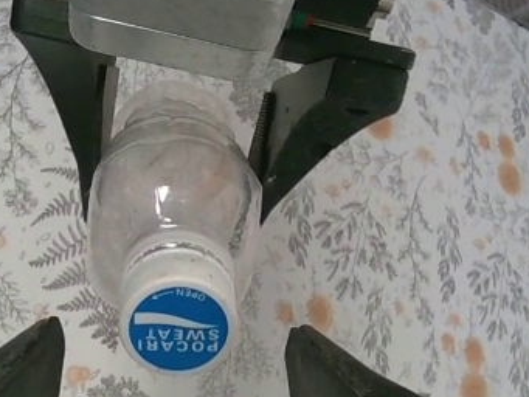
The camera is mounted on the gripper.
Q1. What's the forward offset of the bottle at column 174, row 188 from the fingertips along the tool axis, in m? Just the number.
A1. 0.050

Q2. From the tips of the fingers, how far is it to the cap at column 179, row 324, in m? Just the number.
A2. 0.005

